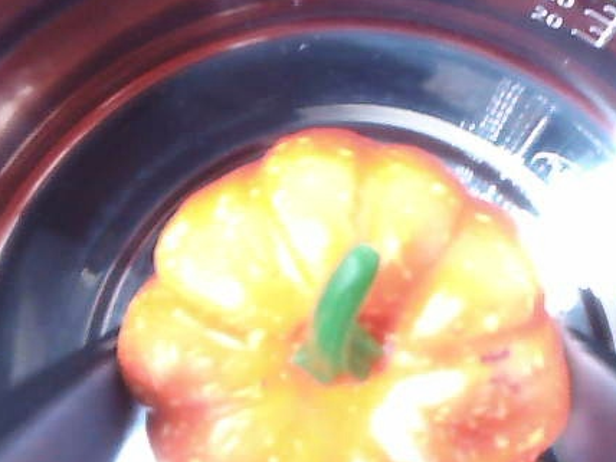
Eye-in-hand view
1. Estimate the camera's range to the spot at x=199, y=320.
approx. 10.7 centimeters
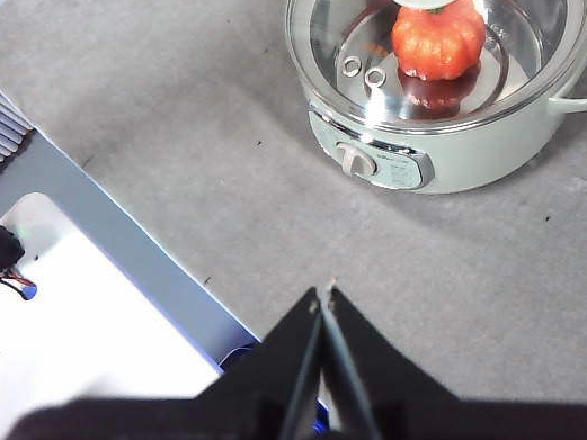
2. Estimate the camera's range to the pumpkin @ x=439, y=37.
approx. 42.1 centimeters
